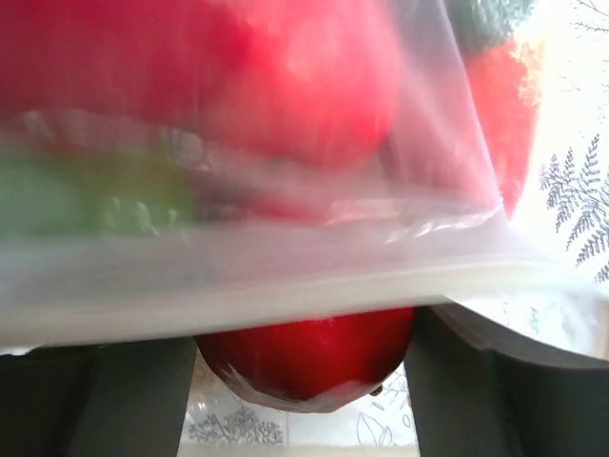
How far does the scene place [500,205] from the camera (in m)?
0.195

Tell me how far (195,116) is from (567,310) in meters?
0.224

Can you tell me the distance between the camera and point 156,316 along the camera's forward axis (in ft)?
0.316

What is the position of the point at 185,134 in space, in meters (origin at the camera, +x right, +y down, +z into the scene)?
(-0.048, -0.039, 0.149)

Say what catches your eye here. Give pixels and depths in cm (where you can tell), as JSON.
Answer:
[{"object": "bagged red fruit", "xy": [304, 353], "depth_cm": 10.1}, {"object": "whitish zip strip", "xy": [286, 287]}]

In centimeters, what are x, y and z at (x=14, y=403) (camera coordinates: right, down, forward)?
(-3.9, 2.3, 5.0)

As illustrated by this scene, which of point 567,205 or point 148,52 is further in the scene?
point 567,205

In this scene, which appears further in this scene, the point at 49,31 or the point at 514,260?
the point at 514,260

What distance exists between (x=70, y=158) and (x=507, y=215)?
0.206 metres

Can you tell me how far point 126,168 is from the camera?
147 mm

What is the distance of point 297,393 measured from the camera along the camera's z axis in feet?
0.341

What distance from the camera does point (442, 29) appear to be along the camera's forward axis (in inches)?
7.14

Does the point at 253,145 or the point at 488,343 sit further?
the point at 253,145

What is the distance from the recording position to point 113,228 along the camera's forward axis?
14.3 centimetres

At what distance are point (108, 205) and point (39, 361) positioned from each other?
0.320ft

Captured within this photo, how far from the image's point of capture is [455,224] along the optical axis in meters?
0.189

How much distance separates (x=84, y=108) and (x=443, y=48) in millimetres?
164

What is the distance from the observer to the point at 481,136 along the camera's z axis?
191 millimetres
